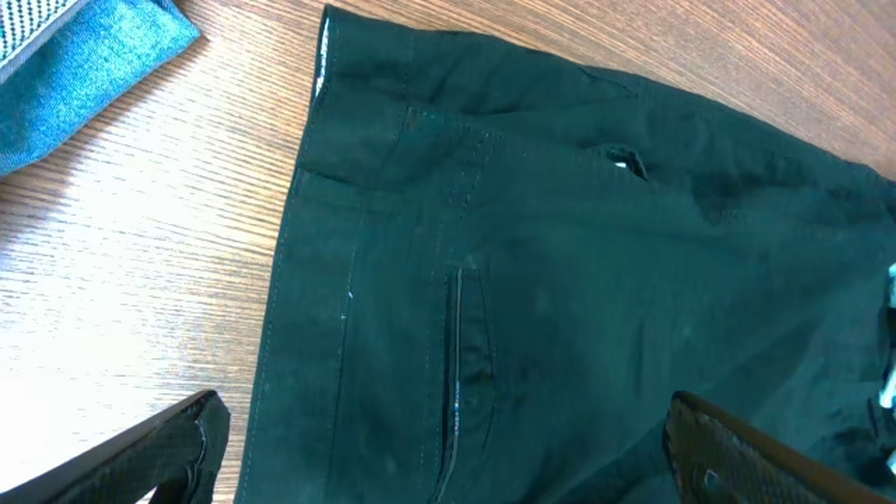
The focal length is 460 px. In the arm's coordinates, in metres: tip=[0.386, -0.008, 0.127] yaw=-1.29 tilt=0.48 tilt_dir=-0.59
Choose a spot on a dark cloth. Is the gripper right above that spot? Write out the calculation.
Dark cloth: pixel (574, 247)
Going straight down, the gripper lands at: (347, 287)
Gap right in the image ≈ 0.124 m
Gap up in the image ≈ 0.013 m
Image right, in the arm's axes = (cos(yaw), sin(yaw)) = (cos(-1.29), sin(-1.29)) = (0.277, -0.961)
Image up, in the arm's axes = (-sin(yaw), cos(yaw)) = (0.961, 0.277)
Move = gap right * image right + gap up * image up = 0.124 * (0.277, -0.961) + 0.013 * (0.961, 0.277) = (0.047, -0.116) m
Target = tip + move = (0.386, -0.008) + (0.047, -0.116) = (0.433, -0.124) m
Length of the move = sqrt(0.047^2 + (-0.116)^2) = 0.125 m
Lined up (within 0.02 m)? 0.125 >= 0.02, so no
